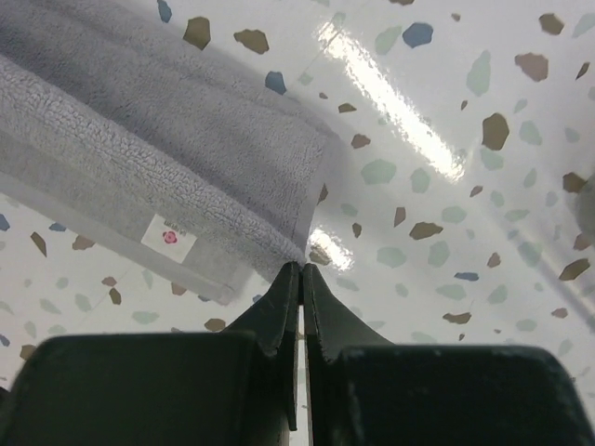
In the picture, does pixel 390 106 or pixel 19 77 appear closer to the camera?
pixel 19 77

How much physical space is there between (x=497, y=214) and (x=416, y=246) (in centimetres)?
5.4

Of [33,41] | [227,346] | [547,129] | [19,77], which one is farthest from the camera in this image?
[547,129]

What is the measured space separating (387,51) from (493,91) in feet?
0.209

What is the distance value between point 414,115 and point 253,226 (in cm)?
12.3

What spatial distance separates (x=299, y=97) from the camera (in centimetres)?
20.8

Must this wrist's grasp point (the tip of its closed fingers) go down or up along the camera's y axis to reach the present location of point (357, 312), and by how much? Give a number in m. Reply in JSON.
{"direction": "down", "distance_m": 0.042}

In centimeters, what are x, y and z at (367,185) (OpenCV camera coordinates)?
(3.9, -2.7, 22.5)

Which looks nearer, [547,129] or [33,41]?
[33,41]

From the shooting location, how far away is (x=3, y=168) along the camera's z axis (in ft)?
0.732

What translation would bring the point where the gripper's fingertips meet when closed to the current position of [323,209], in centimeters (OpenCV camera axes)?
(1.3, -3.0, 8.3)

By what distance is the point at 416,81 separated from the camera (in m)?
0.202

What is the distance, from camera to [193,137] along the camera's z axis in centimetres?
18.0

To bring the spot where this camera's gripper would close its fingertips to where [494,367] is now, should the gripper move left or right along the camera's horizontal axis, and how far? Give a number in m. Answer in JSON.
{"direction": "right", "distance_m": 0.018}

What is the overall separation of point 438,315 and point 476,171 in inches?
4.11

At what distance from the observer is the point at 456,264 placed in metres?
0.243

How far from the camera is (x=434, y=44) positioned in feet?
0.639

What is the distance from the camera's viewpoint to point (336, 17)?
0.630 ft

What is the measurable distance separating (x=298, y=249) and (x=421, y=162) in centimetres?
11.0

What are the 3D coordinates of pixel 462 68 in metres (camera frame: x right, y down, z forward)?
(0.086, -0.088, 0.199)

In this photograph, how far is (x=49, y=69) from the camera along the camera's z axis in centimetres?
17.8

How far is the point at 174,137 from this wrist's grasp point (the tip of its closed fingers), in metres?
0.093

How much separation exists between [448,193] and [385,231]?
0.148 feet

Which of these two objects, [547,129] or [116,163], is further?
[547,129]

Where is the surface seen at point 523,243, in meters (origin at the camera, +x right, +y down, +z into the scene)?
(0.142, 0.010, 0.236)

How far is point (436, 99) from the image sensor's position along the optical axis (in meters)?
0.205

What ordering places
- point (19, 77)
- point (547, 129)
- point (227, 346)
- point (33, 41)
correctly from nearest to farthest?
point (227, 346), point (19, 77), point (33, 41), point (547, 129)
